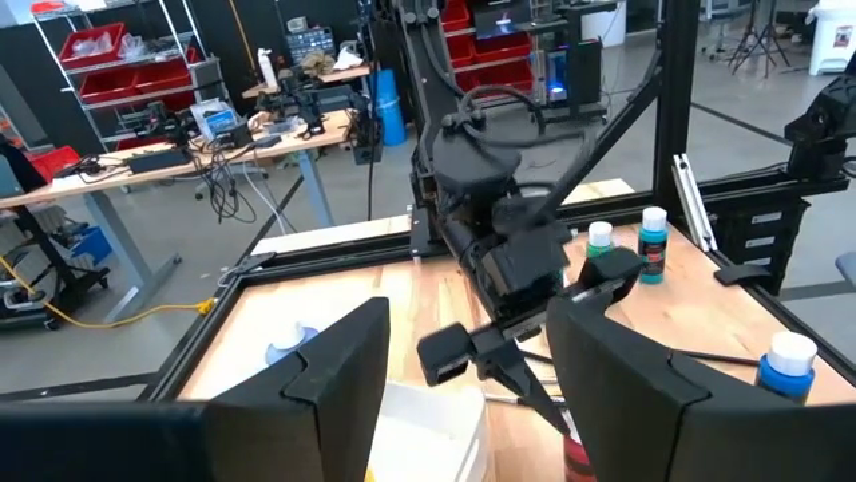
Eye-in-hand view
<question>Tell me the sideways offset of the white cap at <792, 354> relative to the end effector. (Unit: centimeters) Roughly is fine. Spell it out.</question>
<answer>right: twenty-six centimetres</answer>
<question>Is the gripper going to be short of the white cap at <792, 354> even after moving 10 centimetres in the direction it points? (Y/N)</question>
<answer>Y</answer>
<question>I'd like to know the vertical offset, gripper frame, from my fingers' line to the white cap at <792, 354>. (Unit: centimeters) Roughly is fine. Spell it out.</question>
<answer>down: thirteen centimetres</answer>
